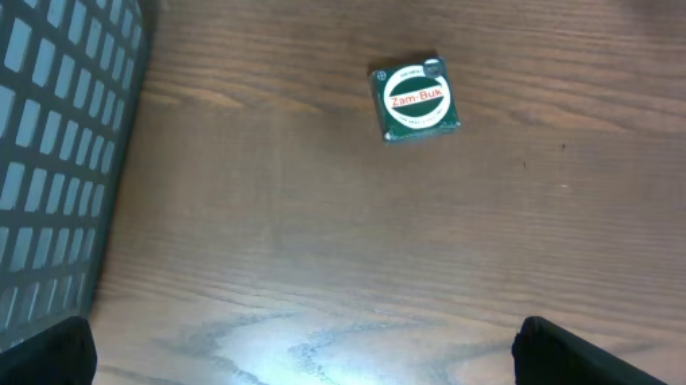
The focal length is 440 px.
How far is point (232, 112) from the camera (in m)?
0.411
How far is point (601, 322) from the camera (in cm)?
36.5
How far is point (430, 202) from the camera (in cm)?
38.7
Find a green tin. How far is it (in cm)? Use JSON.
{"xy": [411, 90], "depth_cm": 37.5}
